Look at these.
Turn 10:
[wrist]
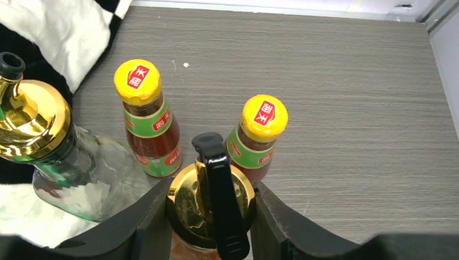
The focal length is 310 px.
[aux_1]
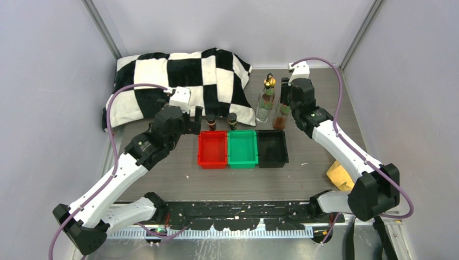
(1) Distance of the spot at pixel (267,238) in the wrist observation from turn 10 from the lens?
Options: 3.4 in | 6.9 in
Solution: 3.4 in
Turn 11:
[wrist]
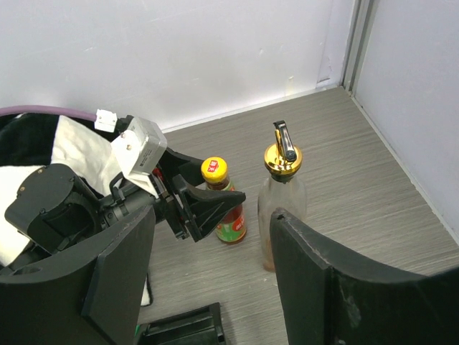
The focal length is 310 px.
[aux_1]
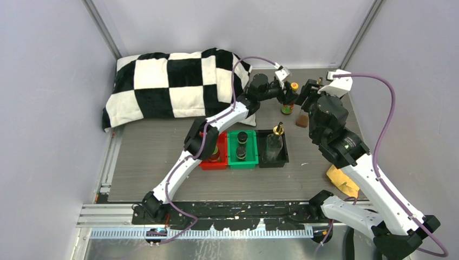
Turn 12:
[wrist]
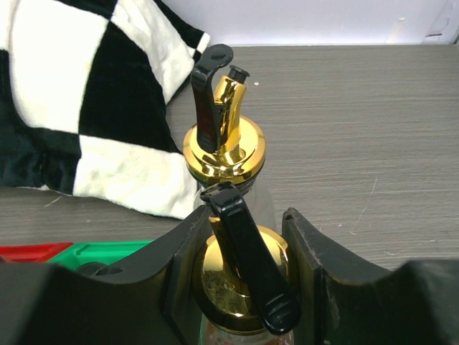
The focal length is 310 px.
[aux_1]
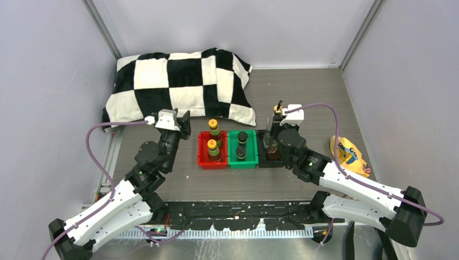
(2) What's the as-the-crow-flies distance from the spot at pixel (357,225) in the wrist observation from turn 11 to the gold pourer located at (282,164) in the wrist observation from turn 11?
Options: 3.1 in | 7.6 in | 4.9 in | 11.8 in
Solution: 11.8 in
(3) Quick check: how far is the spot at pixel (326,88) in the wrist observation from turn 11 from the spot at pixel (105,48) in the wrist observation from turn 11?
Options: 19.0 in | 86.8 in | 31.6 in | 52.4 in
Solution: 19.0 in
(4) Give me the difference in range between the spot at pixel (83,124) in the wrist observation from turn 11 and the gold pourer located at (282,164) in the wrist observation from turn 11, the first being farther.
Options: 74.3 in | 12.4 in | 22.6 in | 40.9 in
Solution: 12.4 in
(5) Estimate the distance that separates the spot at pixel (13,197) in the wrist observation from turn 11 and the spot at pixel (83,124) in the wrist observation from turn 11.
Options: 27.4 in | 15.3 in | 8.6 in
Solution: 8.6 in
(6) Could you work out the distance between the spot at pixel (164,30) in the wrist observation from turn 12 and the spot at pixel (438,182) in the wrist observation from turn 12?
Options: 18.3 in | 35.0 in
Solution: 18.3 in
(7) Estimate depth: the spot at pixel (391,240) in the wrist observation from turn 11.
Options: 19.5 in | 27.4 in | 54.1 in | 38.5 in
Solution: 19.5 in
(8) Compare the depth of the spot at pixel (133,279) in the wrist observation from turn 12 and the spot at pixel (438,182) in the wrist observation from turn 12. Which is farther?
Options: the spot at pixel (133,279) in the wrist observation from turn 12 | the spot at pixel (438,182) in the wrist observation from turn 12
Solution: the spot at pixel (438,182) in the wrist observation from turn 12
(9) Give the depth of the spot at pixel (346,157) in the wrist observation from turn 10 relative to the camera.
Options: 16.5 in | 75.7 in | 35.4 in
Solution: 16.5 in
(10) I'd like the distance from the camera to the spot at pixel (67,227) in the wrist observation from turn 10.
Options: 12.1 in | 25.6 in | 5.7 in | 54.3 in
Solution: 12.1 in
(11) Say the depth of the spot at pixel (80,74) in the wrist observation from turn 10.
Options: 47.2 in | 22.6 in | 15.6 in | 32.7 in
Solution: 15.6 in
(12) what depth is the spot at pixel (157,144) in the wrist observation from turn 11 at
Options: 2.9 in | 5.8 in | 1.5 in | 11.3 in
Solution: 11.3 in
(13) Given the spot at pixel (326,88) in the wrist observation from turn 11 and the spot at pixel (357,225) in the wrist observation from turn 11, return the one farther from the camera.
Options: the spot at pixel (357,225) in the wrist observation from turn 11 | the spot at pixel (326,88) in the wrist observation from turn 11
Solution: the spot at pixel (326,88) in the wrist observation from turn 11
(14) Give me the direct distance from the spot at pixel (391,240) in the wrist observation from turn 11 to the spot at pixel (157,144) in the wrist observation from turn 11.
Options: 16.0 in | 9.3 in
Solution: 16.0 in
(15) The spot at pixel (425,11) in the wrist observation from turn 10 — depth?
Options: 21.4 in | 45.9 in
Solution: 21.4 in
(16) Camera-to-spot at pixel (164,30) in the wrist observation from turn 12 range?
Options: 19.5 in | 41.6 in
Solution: 19.5 in
